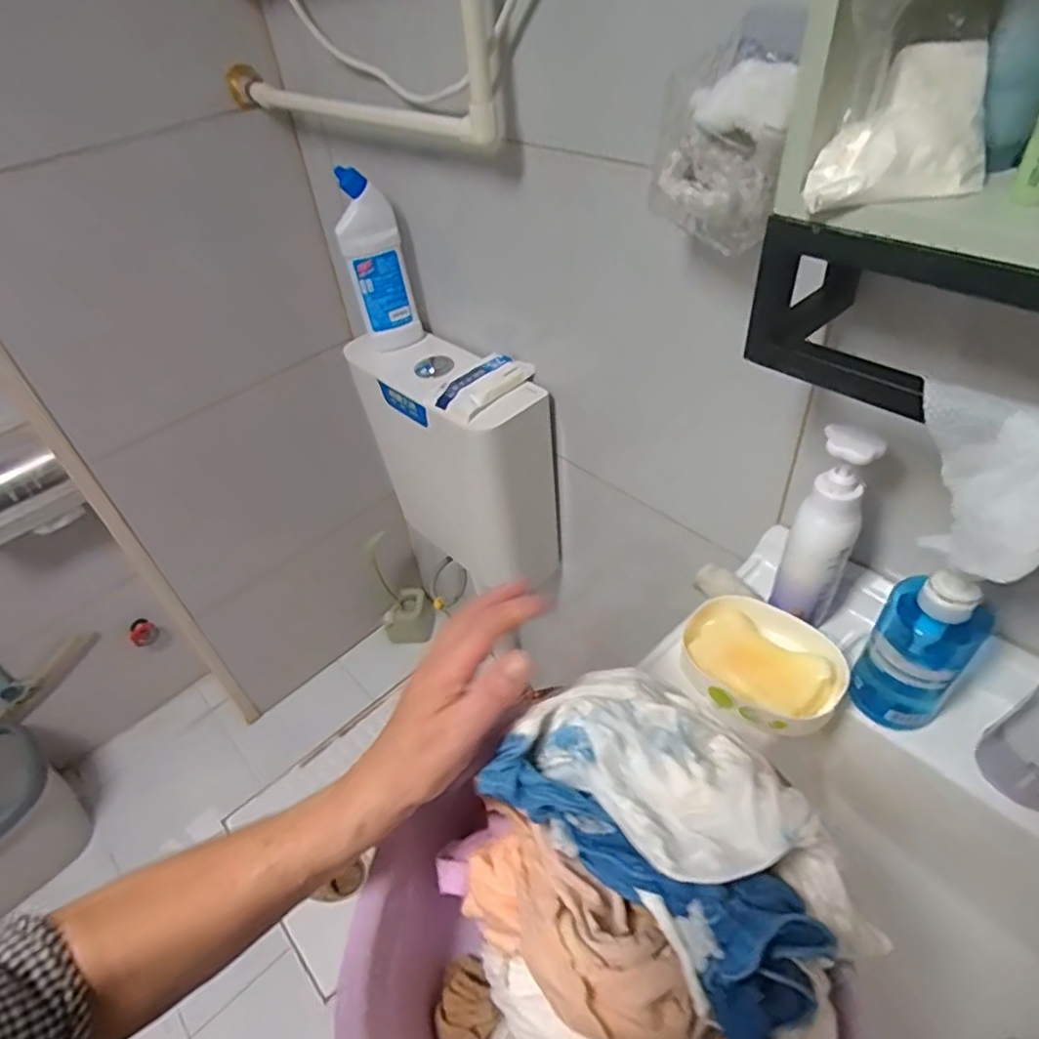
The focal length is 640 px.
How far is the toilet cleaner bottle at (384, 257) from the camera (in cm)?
93.5
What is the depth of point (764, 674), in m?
0.566
